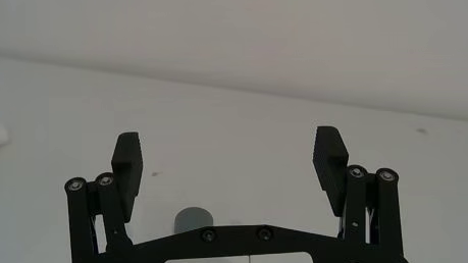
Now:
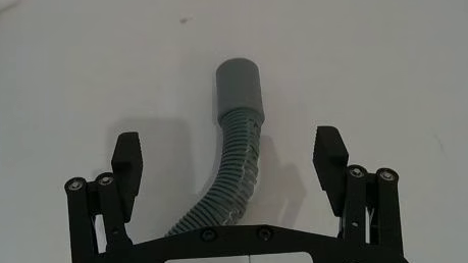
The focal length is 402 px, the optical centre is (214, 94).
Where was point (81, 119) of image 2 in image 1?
[40, 253]
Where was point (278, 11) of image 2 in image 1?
[237, 165]
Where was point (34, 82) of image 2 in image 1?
[5, 214]
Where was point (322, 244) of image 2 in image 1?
on the gripper
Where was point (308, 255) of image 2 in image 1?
on the gripper
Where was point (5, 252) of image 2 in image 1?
out of view
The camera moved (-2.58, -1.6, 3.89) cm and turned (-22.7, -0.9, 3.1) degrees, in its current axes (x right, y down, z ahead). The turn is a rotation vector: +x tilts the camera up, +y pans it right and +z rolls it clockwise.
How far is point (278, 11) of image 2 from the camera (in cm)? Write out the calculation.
In image 1: (237, 165)
Lens distortion: small
With the camera's turn undone = (237, 165) rotated by (22.7, 0.9, -3.1) degrees = (243, 2)
Disparity in x = 243 - 278 = -35 px
Pixels from centre = 243 - 214 = 29 px
Depth = (focal length * move right - pixels from centre * move ahead) / disparity = (402 * (-2.58) - 29 * 3.89) / (-35) = (-1037.16 - 112.81) / (-35) = -1149.97 / (-35) = 32.9 cm
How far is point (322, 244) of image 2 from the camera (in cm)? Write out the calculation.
In image 1: it moves with the camera, so can't triangulate
Estimated depth ≈ 11.5 cm
